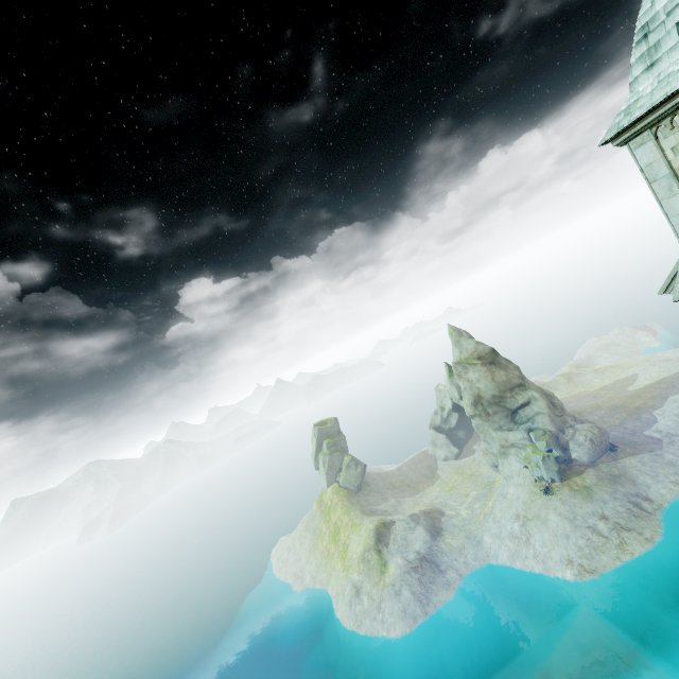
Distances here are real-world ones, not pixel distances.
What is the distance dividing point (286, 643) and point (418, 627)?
97.5ft

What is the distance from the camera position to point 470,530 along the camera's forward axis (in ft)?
188

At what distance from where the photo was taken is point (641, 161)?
39.7ft

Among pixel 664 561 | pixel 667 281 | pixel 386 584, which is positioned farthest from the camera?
pixel 386 584

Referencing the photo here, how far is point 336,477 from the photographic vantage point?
79812mm

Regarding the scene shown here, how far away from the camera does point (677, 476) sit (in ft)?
164

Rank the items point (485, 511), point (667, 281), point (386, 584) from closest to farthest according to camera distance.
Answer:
point (667, 281) < point (386, 584) < point (485, 511)

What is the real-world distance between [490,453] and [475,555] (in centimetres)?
1860

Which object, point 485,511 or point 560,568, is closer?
point 560,568

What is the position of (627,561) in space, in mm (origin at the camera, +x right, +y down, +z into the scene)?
(36112, 27865, 42562)

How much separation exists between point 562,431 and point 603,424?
14683mm

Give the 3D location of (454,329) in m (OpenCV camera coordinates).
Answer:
(23.73, -2.08, 70.00)

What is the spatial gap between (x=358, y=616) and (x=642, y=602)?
37.5 metres

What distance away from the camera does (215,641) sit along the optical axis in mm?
75438

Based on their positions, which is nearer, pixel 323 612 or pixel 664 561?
pixel 664 561

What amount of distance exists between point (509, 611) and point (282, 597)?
46.9 meters

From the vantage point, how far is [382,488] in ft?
258

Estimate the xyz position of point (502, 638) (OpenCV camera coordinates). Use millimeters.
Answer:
(21016, 38541, 43812)

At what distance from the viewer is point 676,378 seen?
69.3 metres

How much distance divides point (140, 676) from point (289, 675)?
4637 centimetres

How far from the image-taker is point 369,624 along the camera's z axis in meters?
51.7

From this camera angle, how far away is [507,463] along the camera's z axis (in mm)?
59656

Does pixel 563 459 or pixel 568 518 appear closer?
pixel 568 518
